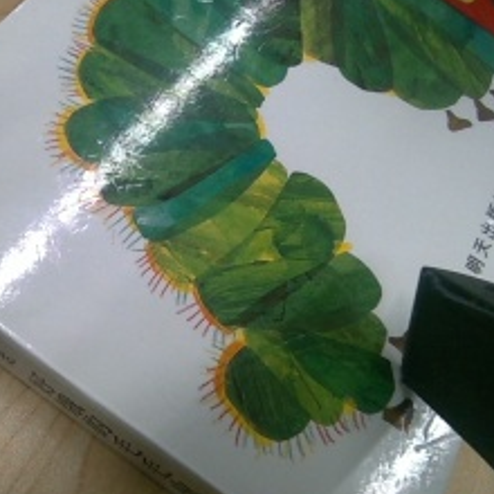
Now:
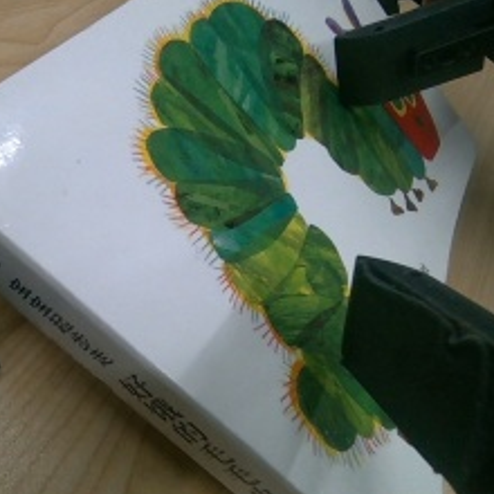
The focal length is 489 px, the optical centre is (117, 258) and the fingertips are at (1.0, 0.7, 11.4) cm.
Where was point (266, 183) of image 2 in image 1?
[231, 134]
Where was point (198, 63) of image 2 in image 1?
[148, 13]
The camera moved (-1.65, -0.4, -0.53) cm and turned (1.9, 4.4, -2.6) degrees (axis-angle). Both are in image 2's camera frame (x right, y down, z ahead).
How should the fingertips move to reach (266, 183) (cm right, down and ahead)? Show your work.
Same point in image 1: (231, 134)
Lens distortion: small
With the camera's turn undone = (231, 134) rotated by (-1.9, -4.4, 2.6) degrees = (196, 157)
Disparity in x = 196 − 266 = -70 px
Pixels from centre = 196 − 117 = 79 px
Depth = (focal length × move right − pixels from centre × move ahead) / disparity = (489 × (-1.65) − 79 × (-0.53)) / (-70) = (-806.85 − (-41.87)) / (-70) = -764.98 / (-70) = 10.9 cm
Right of the camera = (x − centre x) × depth / focal length = (266 − 117) × 10.9 / 489 = 3.3 cm
Down from the camera = (y − centre y) × depth / focal length = (183 − 258) × 10.9 / 489 = -1.7 cm
Offset = (right, down, depth) − fingertips = (3.3, -1.7, 10.9) − (1.0, 0.7, 11.4) = (2.3, -2.4, -0.5) cm
Between the fingers? no
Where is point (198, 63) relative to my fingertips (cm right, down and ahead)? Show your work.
Same point in image 1: (148, 13)
Lens distortion: small
With the camera's turn undone = (148, 13) rotated by (-1.9, -4.4, 2.6) degrees = (121, 34)
Disparity in x = 121 − 198 = -77 px
Pixels from centre = 121 − 117 = 4 px
Depth = (focal length × move right − pixels from centre × move ahead) / disparity = (489 × (-1.65) − 4 × (-0.53)) / (-77) = (-806.85 − (-2.12)) / (-77) = -804.73 / (-77) = 10.5 cm
Right of the camera = (x − centre x) × depth / focal length = (198 − 117) × 10.5 / 489 = 1.7 cm
Down from the camera = (y − centre y) × depth / focal length = (63 − 258) × 10.5 / 489 = -4.2 cm
Offset = (right, down, depth) − fingertips = (1.7, -4.2, 10.5) − (1.0, 0.7, 11.4) = (0.7, -4.9, -0.9) cm
Between the fingers? no
